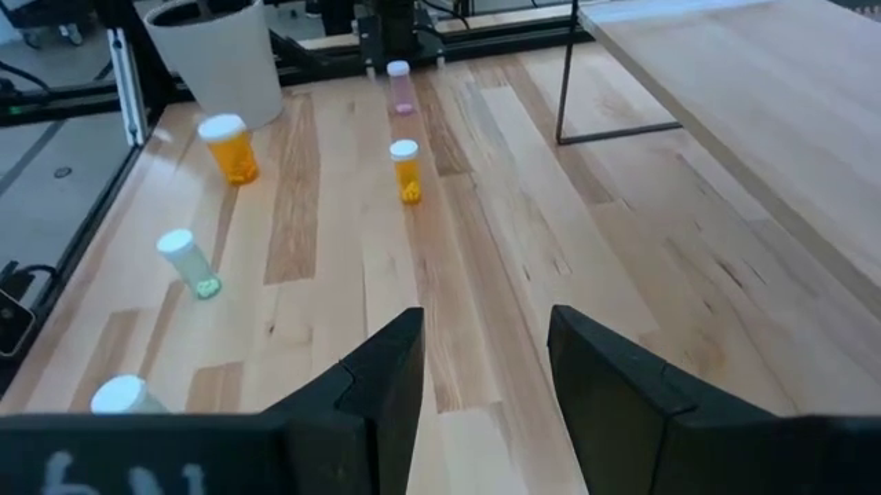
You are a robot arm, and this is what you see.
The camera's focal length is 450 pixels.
### hey, could you tell me where the orange bottle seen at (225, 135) is compared to the gripper's fingertips? i'd like x, y, z in cm, with the camera's axes being x right, y down, z forward.
(-23.9, -13.8, 35.0)

